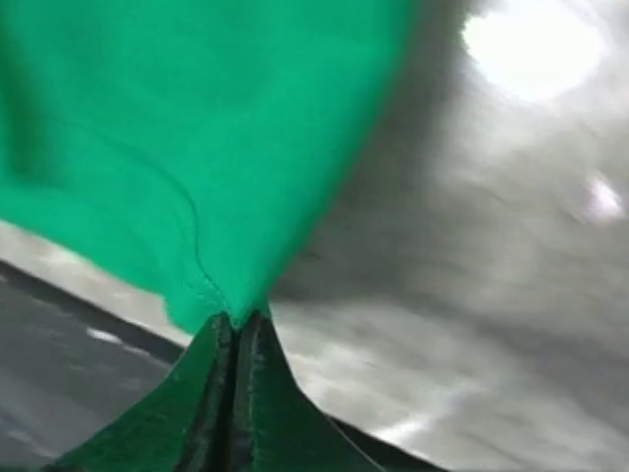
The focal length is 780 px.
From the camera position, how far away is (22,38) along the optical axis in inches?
7.44

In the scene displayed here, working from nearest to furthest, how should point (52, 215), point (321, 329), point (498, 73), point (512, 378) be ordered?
point (498, 73)
point (512, 378)
point (321, 329)
point (52, 215)

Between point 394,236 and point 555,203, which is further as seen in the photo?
point 394,236

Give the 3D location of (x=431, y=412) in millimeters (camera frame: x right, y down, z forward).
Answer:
(26, 39, 174)

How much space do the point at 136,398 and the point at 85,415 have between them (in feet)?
0.099

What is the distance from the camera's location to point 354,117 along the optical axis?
0.473 feet

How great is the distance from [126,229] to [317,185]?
0.066 m

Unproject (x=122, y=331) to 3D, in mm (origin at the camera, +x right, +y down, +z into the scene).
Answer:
(-57, 28, 226)

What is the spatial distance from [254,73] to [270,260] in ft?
0.127

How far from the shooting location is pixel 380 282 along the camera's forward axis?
0.168m

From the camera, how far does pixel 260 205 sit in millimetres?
151

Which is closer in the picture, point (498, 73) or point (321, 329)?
point (498, 73)

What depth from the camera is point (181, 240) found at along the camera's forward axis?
177 mm

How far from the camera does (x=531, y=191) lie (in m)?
0.142

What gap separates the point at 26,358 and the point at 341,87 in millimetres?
170

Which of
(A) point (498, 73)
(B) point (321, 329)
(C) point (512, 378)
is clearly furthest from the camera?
(B) point (321, 329)

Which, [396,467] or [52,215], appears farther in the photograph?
[52,215]

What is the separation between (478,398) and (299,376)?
0.047m

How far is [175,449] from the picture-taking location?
84 millimetres

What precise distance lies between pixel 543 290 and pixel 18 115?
13.6cm

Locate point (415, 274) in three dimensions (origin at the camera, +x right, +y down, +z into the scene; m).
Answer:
(0.021, 0.008, 0.162)

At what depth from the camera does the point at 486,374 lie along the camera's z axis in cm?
16.2

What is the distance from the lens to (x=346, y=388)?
186 millimetres
